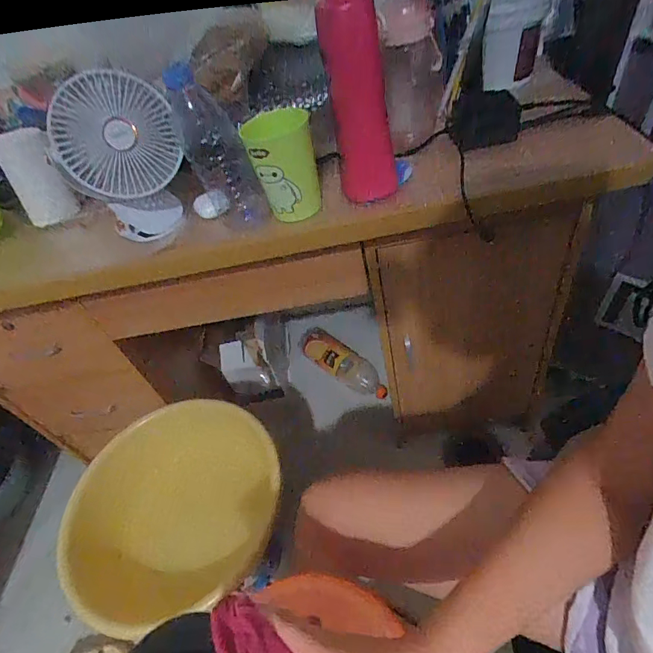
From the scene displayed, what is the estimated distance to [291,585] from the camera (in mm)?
563

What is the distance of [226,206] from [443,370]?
568 millimetres

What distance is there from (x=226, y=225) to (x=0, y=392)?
637 millimetres

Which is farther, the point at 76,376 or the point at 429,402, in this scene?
the point at 429,402

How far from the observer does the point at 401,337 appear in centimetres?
84.0

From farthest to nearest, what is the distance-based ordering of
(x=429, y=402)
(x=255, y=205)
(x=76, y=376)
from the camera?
(x=429, y=402), (x=76, y=376), (x=255, y=205)

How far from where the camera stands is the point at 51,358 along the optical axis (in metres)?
0.83

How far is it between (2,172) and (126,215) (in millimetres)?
244

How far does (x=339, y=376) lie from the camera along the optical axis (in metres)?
1.26

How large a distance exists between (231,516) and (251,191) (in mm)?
673

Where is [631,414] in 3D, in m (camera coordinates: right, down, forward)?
(0.255, 0.073, 0.361)

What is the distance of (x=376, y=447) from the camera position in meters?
1.24

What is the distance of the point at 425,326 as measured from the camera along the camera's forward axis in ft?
2.67

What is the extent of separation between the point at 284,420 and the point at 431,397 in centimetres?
45.9

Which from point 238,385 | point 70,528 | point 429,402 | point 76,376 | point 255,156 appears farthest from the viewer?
point 238,385

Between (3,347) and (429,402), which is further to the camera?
(429,402)

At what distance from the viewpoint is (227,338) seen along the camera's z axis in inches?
46.28

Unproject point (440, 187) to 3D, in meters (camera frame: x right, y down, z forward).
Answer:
(0.158, -0.192, 0.598)

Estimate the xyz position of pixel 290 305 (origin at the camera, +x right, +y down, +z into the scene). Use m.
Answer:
(-0.063, -0.036, 0.755)

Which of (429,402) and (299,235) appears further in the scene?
(429,402)

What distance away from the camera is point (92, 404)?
36.96 inches

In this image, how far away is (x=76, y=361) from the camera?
84.2 cm

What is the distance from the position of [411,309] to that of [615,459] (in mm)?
445
